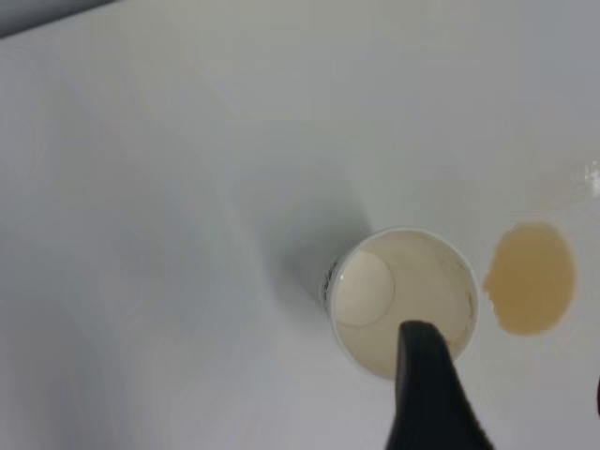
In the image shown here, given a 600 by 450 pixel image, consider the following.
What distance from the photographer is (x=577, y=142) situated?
1.613 ft

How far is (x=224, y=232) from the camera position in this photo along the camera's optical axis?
438 millimetres

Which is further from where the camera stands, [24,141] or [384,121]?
[384,121]

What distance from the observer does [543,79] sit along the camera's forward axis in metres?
0.49

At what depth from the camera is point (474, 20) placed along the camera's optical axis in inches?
18.64

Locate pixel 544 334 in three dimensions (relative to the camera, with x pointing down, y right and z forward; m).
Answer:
(0.086, 0.199, 0.486)

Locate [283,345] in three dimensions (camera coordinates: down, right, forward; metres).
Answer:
(0.089, -0.018, 0.447)

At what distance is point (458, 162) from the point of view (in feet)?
1.55

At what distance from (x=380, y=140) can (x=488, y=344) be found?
0.627ft

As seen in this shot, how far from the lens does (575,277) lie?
1.613 feet

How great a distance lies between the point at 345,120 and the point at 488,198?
0.447 feet

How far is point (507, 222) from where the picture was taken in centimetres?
48.1

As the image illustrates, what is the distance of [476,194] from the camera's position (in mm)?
475

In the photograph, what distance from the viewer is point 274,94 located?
1.461 feet

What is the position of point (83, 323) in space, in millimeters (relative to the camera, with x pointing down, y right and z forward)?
(67, -162, 421)

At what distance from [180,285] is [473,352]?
244 millimetres

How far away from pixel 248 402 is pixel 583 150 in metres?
0.35

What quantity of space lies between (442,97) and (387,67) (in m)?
0.05

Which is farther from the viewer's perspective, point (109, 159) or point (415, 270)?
point (415, 270)

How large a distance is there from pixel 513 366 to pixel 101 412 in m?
0.33
